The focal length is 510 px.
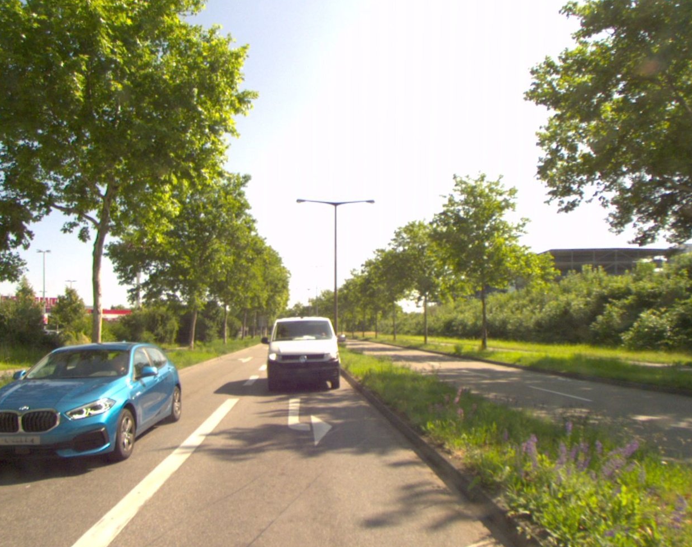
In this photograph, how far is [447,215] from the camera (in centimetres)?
3336

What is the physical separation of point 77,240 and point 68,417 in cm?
1481

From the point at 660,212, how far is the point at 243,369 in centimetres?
1901

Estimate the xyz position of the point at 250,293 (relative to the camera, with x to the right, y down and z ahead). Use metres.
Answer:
(-9.18, 2.00, 47.71)

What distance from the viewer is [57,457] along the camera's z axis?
5.08 metres

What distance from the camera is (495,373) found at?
22486 mm

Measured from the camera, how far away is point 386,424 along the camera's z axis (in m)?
8.63

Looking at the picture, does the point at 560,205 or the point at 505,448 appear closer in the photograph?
the point at 505,448

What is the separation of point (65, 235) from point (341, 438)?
1477 centimetres

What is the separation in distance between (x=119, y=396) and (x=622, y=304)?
1708 inches

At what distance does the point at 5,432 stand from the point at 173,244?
1062 inches

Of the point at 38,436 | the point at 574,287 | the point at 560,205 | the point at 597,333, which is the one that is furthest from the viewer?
the point at 574,287

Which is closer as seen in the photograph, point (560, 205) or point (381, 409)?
point (381, 409)

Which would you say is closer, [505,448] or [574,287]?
[505,448]

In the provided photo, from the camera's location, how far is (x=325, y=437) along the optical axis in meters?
7.88

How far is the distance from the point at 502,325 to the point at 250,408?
50.9m

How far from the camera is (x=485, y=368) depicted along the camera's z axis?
83.7ft

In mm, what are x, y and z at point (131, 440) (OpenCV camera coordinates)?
(-2774, 2138, 6149)

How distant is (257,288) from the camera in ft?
152

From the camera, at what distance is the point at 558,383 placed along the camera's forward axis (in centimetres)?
1877

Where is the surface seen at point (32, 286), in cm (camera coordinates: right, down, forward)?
(-2514, 105, 3900)

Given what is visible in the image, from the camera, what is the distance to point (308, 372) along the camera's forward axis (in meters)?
12.3

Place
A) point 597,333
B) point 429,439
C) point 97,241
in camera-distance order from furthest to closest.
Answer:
point 597,333
point 97,241
point 429,439
